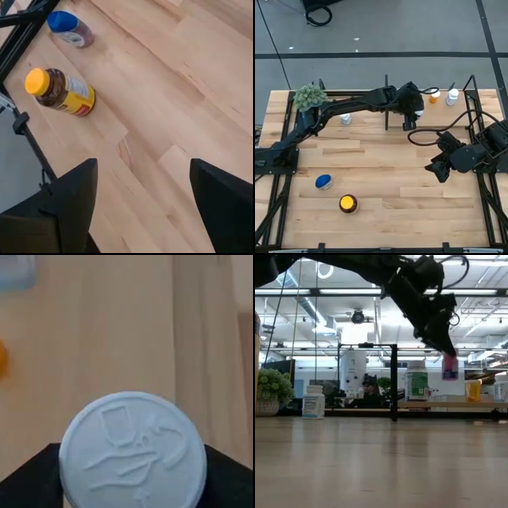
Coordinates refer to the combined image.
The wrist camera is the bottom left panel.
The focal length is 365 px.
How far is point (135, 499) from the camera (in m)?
0.090
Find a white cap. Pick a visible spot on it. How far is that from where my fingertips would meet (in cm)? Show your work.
Where the fingertips would meet: pixel (132, 464), depth ≈ 11.0 cm
White cap: pixel (133, 463), depth ≈ 9.2 cm
Ahead = object depth - fingertip depth = 9.2 - 11.0 = -1.8 cm
Right of the fingertips ≈ -0.1 cm
Down from the fingertips ≈ -0.3 cm
Distance = sqrt(ahead^2 + right^2 + down^2) = sqrt((-1.8)^2 + (-0.1)^2 + (-0.3)^2) = 1.8 cm
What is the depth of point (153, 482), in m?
0.091
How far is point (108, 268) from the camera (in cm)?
28.3
